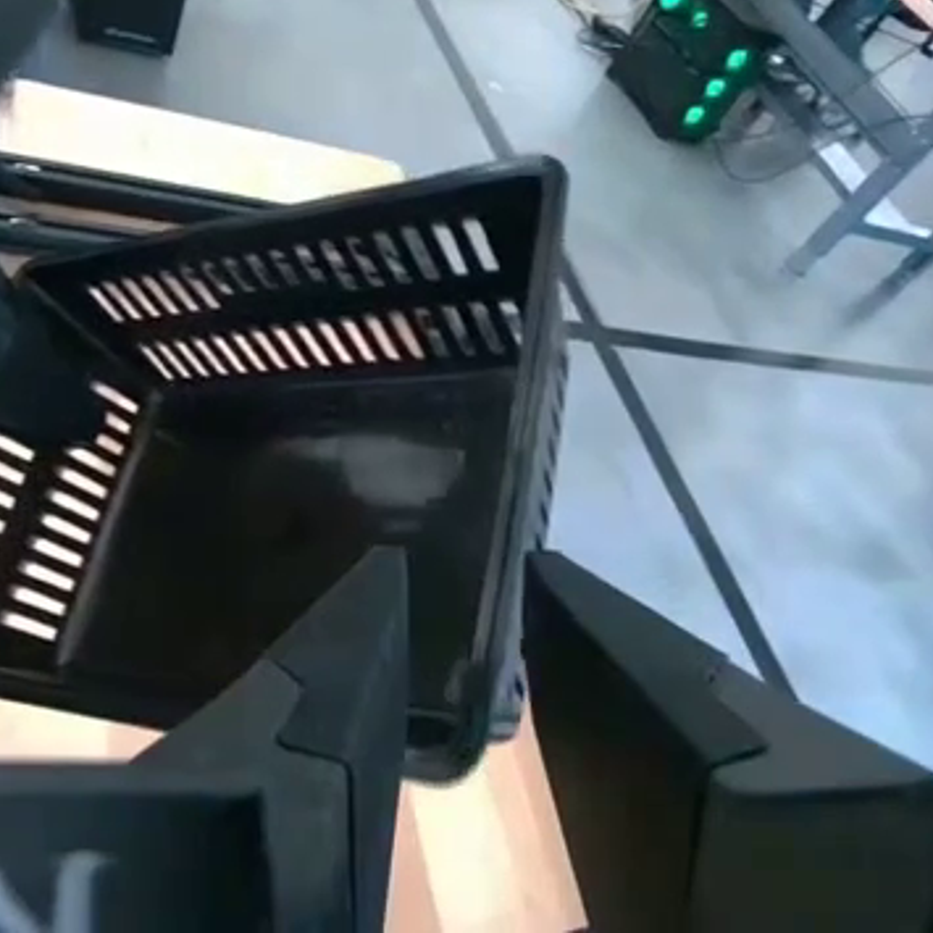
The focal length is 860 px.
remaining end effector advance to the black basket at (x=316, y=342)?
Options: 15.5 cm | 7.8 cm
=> 15.5 cm
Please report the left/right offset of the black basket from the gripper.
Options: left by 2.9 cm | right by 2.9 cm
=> left by 2.9 cm
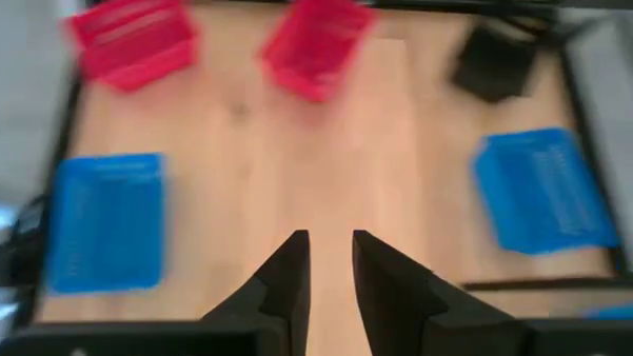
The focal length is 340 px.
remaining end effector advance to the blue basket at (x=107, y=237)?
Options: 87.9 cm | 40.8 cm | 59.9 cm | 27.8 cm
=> 27.8 cm
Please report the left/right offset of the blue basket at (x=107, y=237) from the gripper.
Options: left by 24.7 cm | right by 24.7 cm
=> left by 24.7 cm
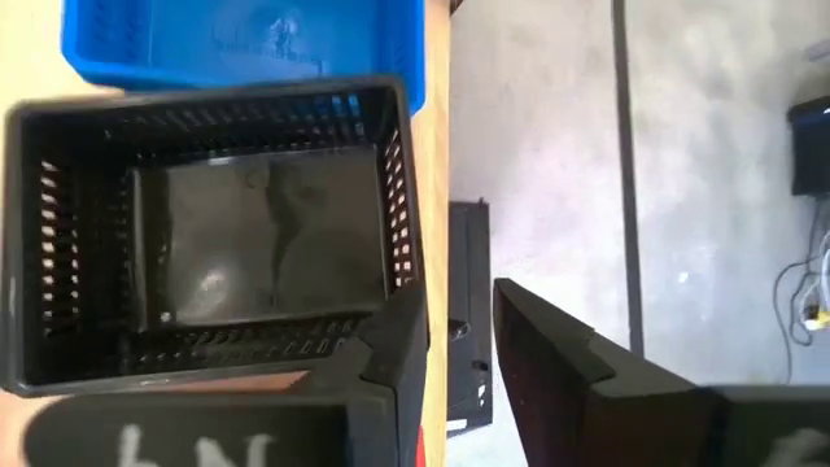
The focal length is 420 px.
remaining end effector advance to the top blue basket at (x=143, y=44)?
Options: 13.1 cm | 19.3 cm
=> 13.1 cm
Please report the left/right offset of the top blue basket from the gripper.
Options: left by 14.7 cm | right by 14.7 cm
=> left by 14.7 cm
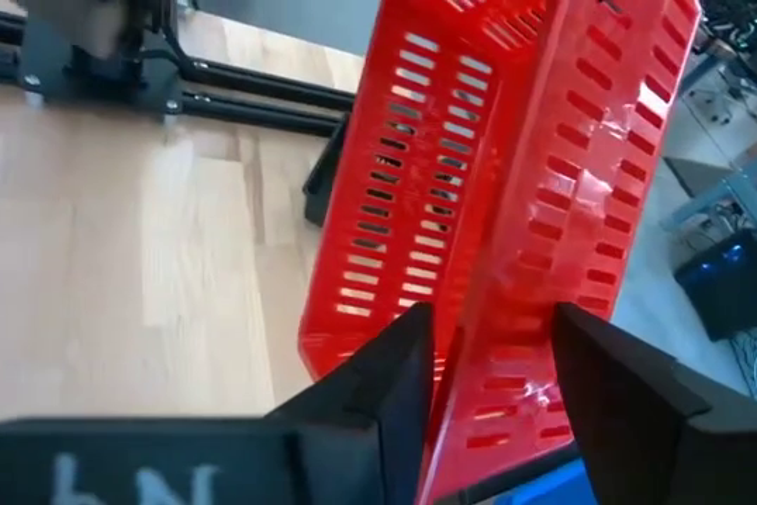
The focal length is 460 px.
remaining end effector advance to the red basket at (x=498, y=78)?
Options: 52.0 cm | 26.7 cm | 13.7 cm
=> 13.7 cm
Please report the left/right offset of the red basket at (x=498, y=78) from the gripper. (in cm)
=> Right by 1.4 cm.
